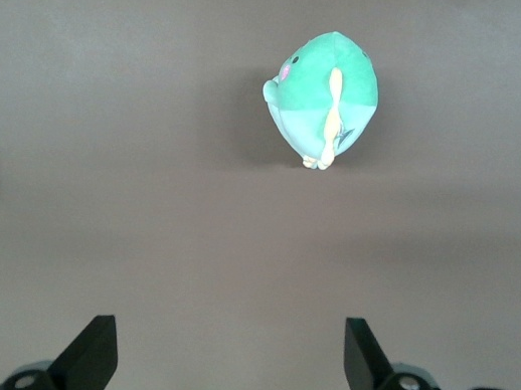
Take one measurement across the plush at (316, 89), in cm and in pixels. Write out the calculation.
Real size ≈ 10.7 cm
Opposite edges: (288, 58), (359, 136)
Apparent size = sqrt((359 - 288)^2 + (136 - 58)^2) = 105 px
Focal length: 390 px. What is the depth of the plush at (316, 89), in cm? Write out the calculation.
Depth = focal length * real size / apparent size = 390 * 10.7 / 105 = 39.7 cm
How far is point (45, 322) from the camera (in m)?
0.633
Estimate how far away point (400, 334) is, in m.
0.616
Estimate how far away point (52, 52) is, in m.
0.540
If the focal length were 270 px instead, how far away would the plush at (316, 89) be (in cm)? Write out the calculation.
Depth = focal length * real size / apparent size = 270 * 10.7 / 105 = 27.5 cm
